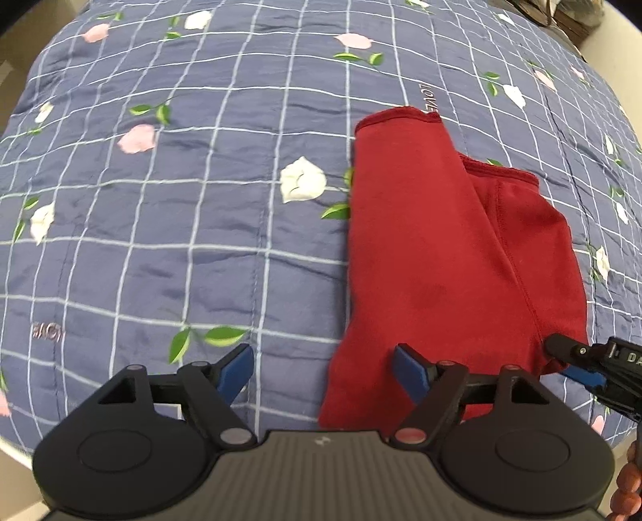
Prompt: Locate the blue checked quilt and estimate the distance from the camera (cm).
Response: (179, 240), 24 cm

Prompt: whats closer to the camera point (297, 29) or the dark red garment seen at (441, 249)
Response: dark red garment seen at (441, 249)

